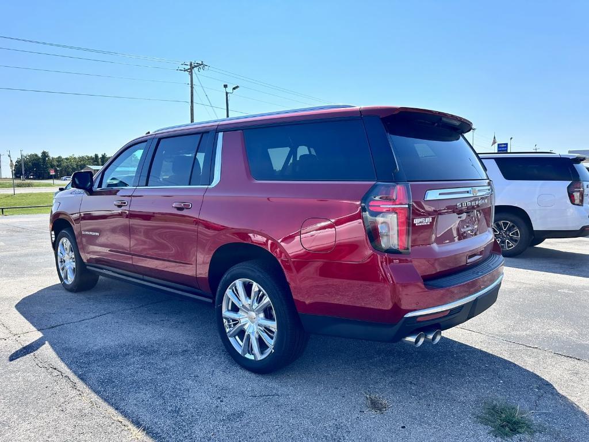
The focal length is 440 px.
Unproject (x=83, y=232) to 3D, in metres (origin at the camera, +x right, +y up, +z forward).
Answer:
(-2.43, -0.13, 5.02)

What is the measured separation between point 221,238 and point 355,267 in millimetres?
1183

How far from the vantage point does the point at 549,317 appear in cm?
445

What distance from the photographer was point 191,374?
3.16 metres

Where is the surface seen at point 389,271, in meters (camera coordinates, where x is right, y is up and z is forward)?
(0.55, -0.29, 2.51)

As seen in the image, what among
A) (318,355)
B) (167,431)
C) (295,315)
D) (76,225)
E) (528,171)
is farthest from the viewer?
(528,171)

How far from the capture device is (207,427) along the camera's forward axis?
8.17ft

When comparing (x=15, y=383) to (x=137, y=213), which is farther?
(x=137, y=213)

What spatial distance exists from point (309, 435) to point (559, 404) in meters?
1.62

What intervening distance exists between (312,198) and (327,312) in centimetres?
73

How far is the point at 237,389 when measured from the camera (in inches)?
116

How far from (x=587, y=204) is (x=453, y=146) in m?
5.41

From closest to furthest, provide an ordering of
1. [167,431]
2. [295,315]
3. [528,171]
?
[167,431], [295,315], [528,171]

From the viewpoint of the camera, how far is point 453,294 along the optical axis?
106 inches

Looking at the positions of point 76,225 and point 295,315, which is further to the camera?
point 76,225

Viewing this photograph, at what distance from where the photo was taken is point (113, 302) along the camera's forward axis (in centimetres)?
507

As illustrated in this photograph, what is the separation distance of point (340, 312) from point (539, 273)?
509 centimetres

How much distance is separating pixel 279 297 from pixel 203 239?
35.6 inches

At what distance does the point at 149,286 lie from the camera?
416 centimetres

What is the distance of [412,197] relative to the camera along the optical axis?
2562mm

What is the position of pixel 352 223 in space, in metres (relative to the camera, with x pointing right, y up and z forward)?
(0.35, -0.01, 2.60)

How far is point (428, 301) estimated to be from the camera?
101 inches

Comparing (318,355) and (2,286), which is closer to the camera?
(318,355)
